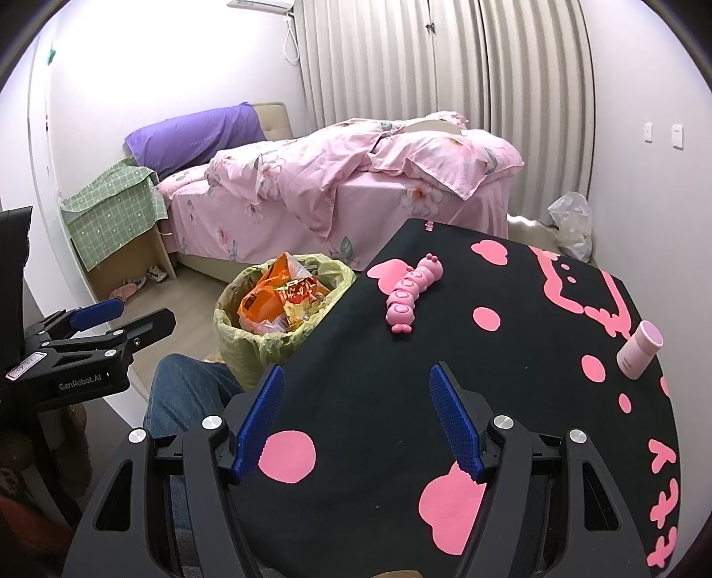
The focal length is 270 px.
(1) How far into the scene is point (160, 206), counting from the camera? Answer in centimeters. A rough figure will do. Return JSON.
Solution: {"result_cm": 117}
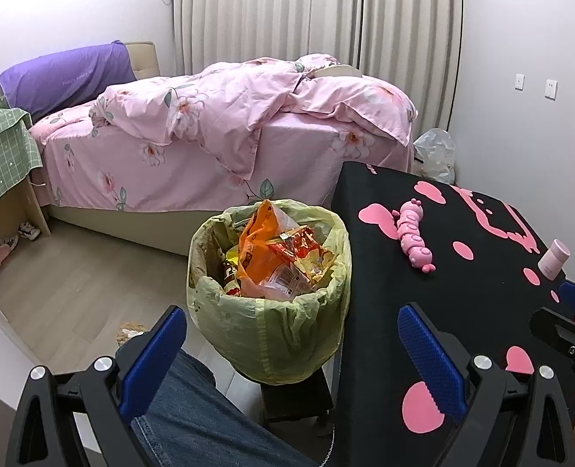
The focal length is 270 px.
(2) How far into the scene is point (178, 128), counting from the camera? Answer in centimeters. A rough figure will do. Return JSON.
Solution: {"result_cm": 58}
